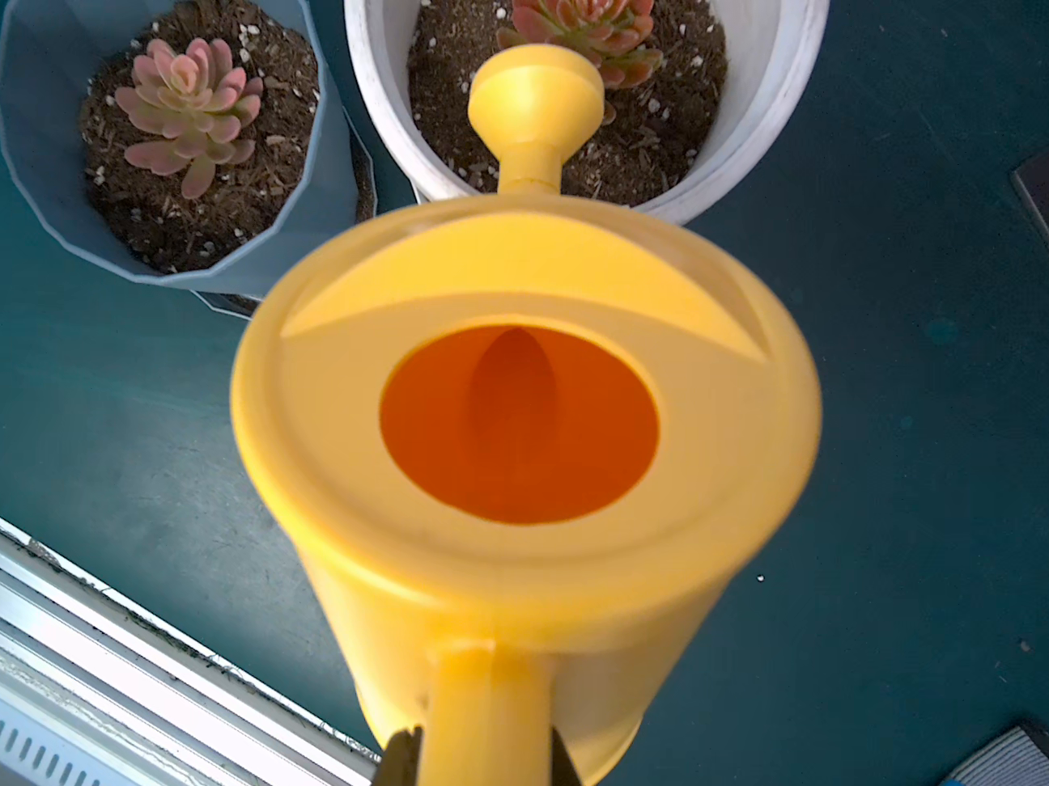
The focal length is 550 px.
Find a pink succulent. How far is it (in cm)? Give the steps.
Location: (190, 99)
Opposite edges: (153, 172), (229, 48)
Apparent size = sqrt((229 - 153)^2 + (172 - 48)^2) = 145 px
Actual size ≈ 6.4 cm
Depth = focal length * actual size / apparent size = 550 * 6.4 / 145 = 24.3 cm
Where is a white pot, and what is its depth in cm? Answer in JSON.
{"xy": [762, 58], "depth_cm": 20.8}
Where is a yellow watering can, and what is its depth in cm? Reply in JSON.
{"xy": [574, 523], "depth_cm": 6.9}
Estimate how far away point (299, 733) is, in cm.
37.7
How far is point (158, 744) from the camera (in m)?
0.38
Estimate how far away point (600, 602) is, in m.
0.06
